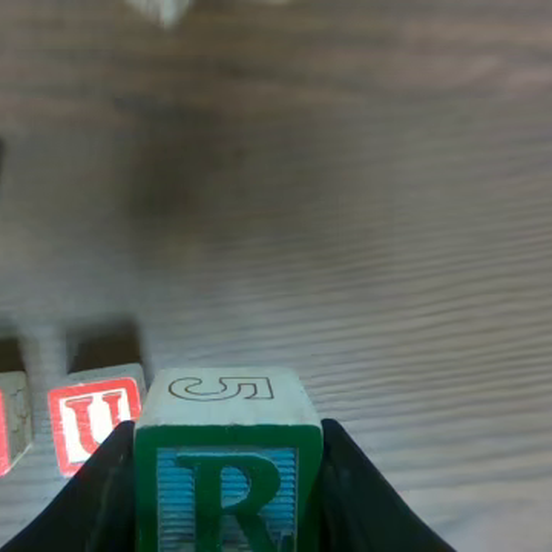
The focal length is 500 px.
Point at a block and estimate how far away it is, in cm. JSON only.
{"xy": [229, 431], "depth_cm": 7.4}
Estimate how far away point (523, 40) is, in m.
0.215
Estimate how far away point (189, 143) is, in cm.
20.2
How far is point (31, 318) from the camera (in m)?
0.197
